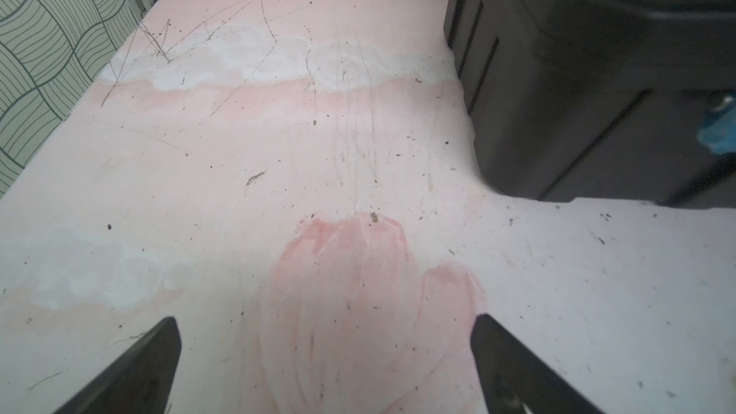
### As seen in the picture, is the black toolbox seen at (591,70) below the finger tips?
No.

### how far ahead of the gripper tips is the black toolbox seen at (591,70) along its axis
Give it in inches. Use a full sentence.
Measured along the approach axis, the fingertips are short of the black toolbox seen at (591,70) by 2.0 in.

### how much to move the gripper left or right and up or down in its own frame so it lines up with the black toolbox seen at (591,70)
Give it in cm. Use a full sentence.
The gripper should go 10.0 cm to the right and 6.9 cm up.

